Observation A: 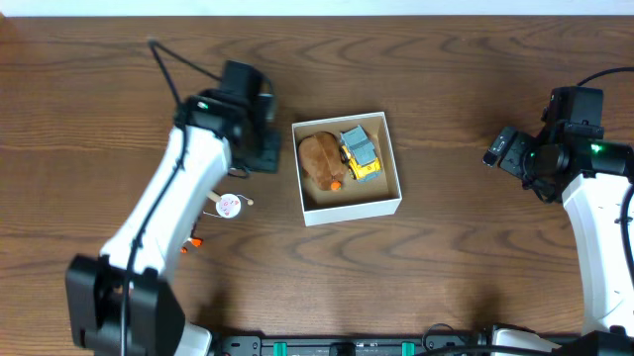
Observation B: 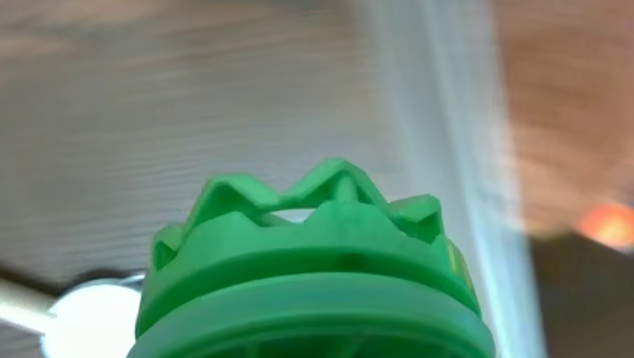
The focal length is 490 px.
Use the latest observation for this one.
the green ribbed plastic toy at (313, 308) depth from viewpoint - 6 cm.
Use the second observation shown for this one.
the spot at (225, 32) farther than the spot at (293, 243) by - 15 cm.
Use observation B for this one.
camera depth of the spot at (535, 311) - 25 cm.
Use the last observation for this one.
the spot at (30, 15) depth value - 20 cm.
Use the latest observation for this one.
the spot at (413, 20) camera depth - 19 cm.
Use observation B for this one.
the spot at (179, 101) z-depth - 21 cm.
